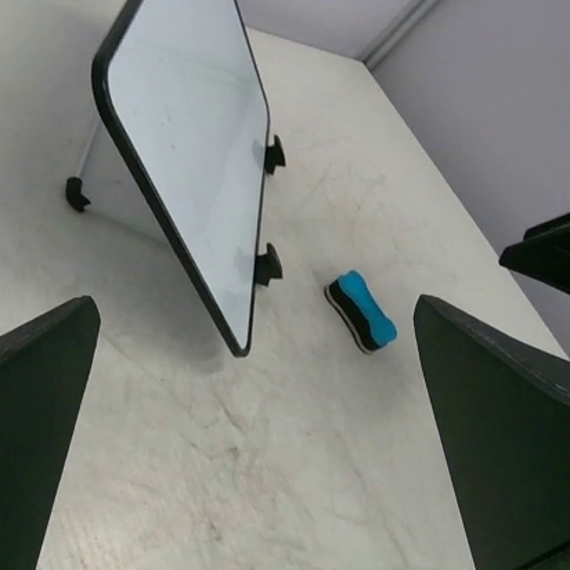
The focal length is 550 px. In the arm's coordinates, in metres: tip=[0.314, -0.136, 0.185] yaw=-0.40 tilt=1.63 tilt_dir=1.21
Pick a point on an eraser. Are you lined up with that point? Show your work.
Eraser: pixel (347, 293)
Where the gripper would land if lowered vertically: (43, 494)
Offset right in the picture ≈ 0.208 m
Offset up in the picture ≈ 0.205 m
Picture right, in the arm's axes = (cos(yaw), sin(yaw)) = (cos(-0.40), sin(-0.40)) = (0.921, -0.389)
Picture up, in the arm's axes = (-sin(yaw), cos(yaw)) = (0.389, 0.921)
Move = offset right × picture right + offset up × picture up = 0.208 × (0.921, -0.389) + 0.205 × (0.389, 0.921) = (0.271, 0.108) m
New position = tip + move = (0.314, -0.136) + (0.271, 0.108) = (0.585, -0.028) m
Length of the move = √(0.271² + 0.108²) = 0.292 m
Lined up (within 0.02 m)? 0.292 ≥ 0.02, so no
